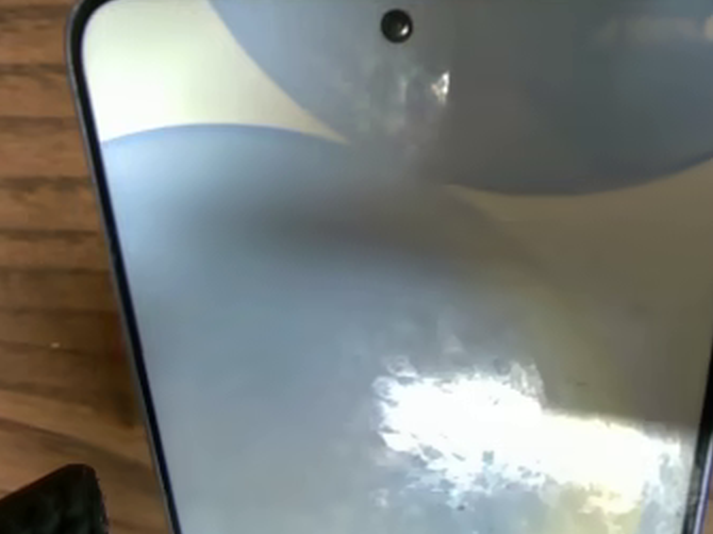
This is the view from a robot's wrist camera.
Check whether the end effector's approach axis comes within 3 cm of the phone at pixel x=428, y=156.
No.
